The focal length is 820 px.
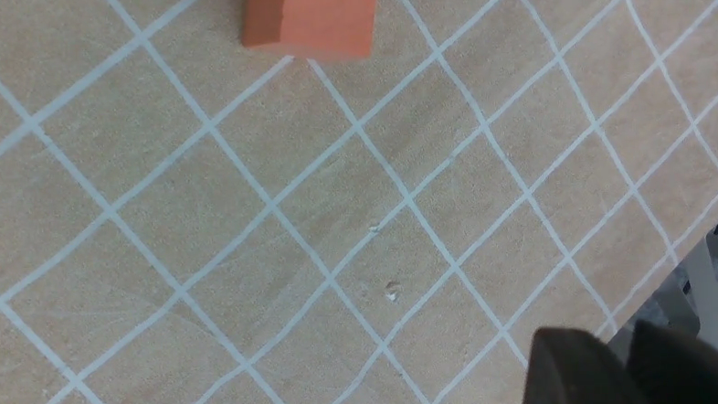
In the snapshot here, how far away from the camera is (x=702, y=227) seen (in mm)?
437

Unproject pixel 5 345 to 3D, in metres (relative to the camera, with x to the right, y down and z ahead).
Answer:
(-0.121, 0.049, 0.276)

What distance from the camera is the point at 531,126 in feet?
1.243

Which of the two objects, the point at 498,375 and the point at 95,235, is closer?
the point at 95,235

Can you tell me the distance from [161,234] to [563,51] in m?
0.202

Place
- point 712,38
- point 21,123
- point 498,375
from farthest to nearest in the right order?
1. point 712,38
2. point 498,375
3. point 21,123

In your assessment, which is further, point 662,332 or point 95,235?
point 95,235

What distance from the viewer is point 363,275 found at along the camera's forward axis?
1.130 ft

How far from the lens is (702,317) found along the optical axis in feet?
1.731

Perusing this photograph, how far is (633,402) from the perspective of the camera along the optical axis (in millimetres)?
99

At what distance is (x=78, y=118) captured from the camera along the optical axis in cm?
28.0

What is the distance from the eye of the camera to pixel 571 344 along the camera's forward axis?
11.1 cm

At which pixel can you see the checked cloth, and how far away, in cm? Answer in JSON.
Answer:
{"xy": [68, 211], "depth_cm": 28.2}

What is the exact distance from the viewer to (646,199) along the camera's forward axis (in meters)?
0.417

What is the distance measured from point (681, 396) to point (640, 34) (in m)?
0.332

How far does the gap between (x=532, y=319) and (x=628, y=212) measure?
0.073 m

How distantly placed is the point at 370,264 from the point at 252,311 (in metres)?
0.055

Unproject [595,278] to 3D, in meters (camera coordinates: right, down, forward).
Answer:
(0.112, 0.036, 0.406)
